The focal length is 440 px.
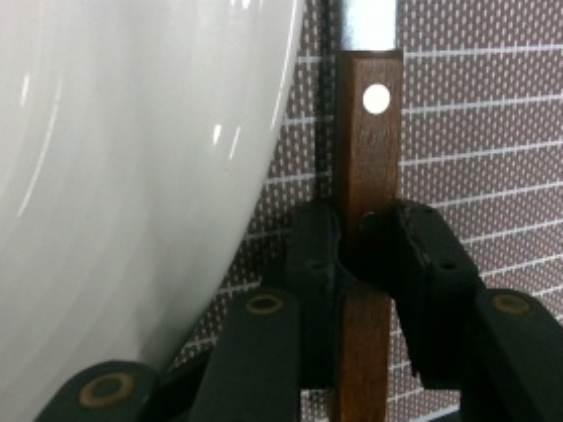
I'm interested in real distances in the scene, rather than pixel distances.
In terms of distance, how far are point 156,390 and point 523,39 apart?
109mm

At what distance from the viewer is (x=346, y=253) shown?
8.7 centimetres

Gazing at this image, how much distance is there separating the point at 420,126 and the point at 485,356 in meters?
0.059

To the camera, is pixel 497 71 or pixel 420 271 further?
pixel 497 71

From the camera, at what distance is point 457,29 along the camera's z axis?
0.318 feet

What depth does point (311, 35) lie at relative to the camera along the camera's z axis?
79 mm

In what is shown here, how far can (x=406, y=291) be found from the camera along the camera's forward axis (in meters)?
0.082

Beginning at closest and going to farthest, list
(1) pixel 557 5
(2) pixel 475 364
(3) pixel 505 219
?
1. (2) pixel 475 364
2. (1) pixel 557 5
3. (3) pixel 505 219

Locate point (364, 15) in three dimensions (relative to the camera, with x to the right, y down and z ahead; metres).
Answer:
(0.014, -0.033, 0.073)

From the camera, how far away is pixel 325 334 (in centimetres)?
7.4

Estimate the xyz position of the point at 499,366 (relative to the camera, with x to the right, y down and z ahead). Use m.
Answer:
(0.031, 0.022, 0.059)

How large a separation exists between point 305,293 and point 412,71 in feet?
0.193

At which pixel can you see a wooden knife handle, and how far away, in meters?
[364,241], 0.087 meters

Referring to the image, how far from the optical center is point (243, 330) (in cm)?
6.7

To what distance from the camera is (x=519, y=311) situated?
67 mm

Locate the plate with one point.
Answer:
[81,170]

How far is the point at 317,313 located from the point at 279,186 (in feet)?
0.121

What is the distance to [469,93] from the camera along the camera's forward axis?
0.340 feet

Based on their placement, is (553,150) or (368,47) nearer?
(368,47)
